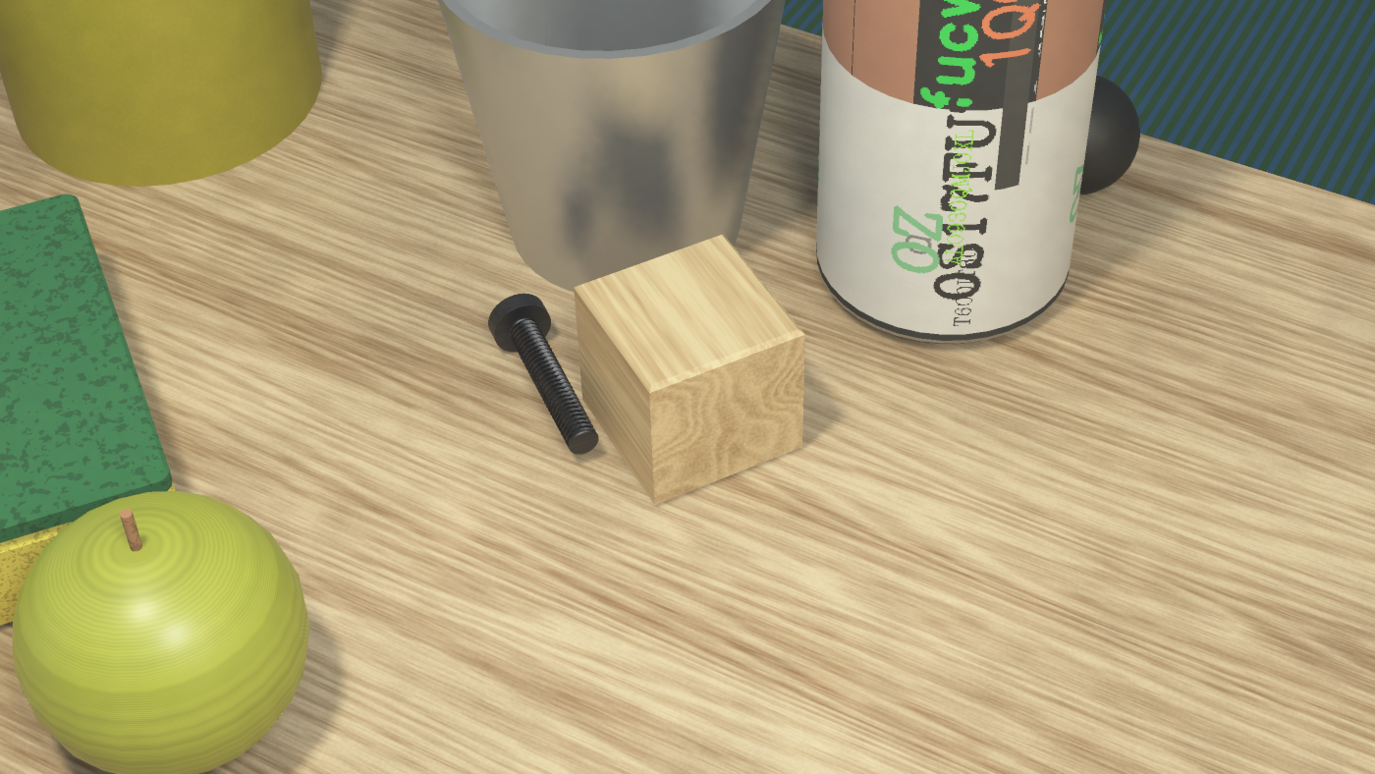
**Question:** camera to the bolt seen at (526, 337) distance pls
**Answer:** approx. 53.9 cm

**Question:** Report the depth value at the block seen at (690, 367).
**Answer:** approx. 48.9 cm

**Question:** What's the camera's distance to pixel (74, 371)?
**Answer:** approx. 50.3 cm

